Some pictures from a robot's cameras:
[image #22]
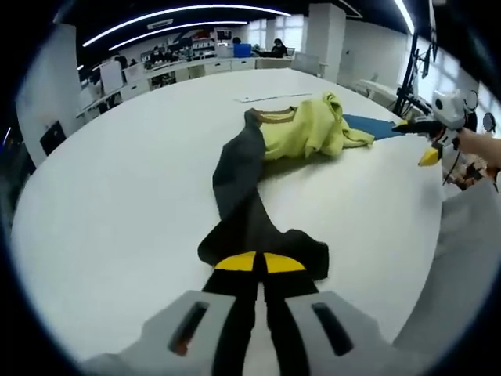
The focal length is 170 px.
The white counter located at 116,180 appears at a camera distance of 9.5 in.
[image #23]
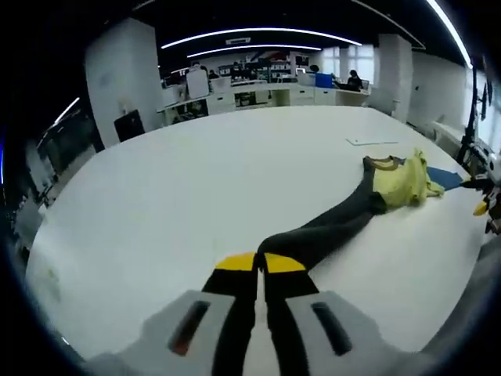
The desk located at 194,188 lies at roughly 16.0 in from the camera.
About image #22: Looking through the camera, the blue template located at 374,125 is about 16.0 in away.
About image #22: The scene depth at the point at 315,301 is 2.2 in.
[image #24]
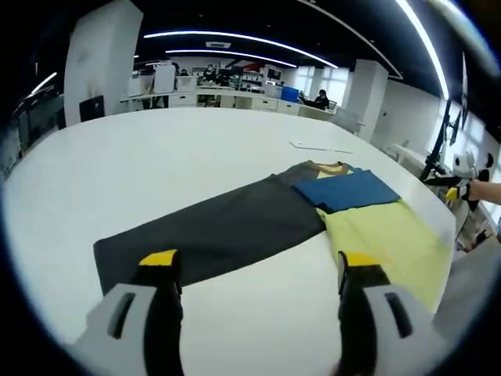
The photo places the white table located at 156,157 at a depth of 13.1 in.
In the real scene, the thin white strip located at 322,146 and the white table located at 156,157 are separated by 20.6 in, point to point.
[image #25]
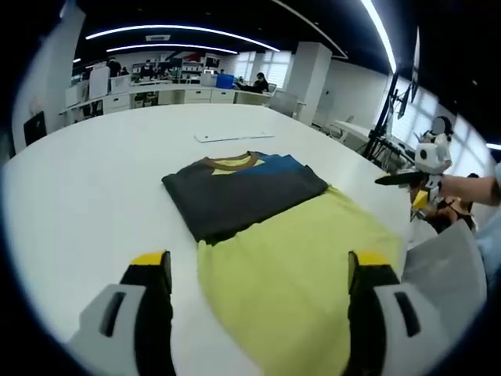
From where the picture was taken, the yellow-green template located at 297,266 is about 7.6 in away.
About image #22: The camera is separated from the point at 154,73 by 64.8 in.
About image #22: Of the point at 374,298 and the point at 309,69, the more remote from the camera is the point at 309,69.
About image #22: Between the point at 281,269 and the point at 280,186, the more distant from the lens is the point at 280,186.
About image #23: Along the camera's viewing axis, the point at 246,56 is 181.7 in out.
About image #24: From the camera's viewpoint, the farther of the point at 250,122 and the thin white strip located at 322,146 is the point at 250,122.
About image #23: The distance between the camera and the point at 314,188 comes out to 13.5 in.
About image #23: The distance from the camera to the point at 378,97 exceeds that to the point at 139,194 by 65.5 in.
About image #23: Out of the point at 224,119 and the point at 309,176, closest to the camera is the point at 309,176.
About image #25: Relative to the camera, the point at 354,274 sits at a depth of 3.0 in.
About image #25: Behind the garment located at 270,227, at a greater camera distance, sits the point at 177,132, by 8.9 in.
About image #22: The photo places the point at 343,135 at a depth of 12.2 in.
